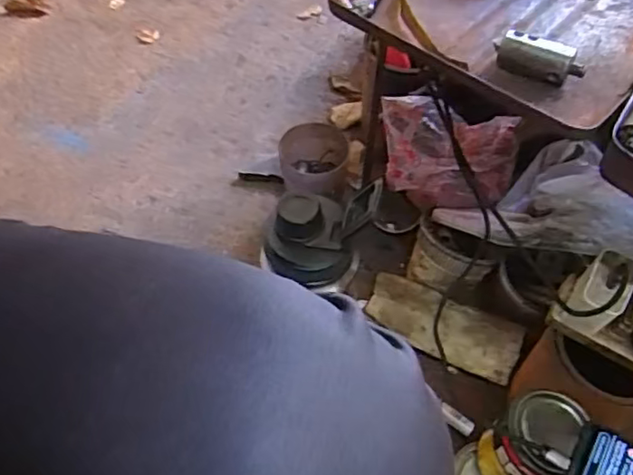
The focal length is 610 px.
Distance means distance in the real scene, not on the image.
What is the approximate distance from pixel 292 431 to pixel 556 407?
401 mm

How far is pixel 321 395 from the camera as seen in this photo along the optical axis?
5.87 inches

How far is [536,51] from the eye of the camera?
14.17 inches

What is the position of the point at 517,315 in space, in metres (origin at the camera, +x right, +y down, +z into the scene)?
(0.199, 0.078, 0.593)

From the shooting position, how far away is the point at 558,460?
1.289ft

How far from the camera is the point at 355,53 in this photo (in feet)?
2.998

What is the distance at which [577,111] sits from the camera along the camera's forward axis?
0.351 meters

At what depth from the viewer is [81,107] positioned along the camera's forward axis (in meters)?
0.865

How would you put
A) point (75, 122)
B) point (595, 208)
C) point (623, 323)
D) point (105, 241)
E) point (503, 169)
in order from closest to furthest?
point (105, 241) → point (623, 323) → point (595, 208) → point (503, 169) → point (75, 122)

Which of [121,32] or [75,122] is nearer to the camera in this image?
[75,122]

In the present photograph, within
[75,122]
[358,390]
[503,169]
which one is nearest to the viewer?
[358,390]

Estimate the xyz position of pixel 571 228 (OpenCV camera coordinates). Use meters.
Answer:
(0.257, -0.009, 0.598)

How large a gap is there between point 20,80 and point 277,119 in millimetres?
369

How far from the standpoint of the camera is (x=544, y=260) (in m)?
0.604

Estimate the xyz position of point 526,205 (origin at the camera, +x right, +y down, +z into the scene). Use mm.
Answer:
(228, -35, 648)

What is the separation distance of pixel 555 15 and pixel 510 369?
357 mm

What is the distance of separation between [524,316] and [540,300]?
0.079 feet

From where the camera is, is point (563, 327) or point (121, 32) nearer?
point (563, 327)

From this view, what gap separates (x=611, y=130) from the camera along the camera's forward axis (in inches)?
12.63

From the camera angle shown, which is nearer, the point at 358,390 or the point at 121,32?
the point at 358,390

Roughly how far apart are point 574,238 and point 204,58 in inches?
23.32

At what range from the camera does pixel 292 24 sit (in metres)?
0.948
